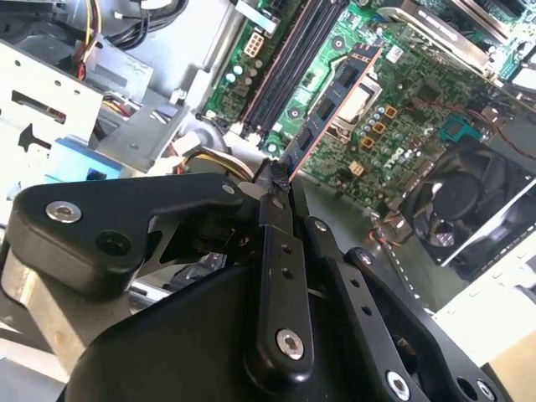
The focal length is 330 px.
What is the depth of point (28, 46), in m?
0.24
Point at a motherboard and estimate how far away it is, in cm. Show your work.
Position in the image: (421, 95)
Edge pixels: (210, 99), (513, 111)
Size in pixels = √((513 - 210)² + (111 - 99)²) = 303 px
True size ≈ 28.3 cm
Distance = focal length · true size / size in pixels = 330 · 28.3 / 303 = 30.8 cm
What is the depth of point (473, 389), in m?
0.07
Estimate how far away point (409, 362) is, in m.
0.09
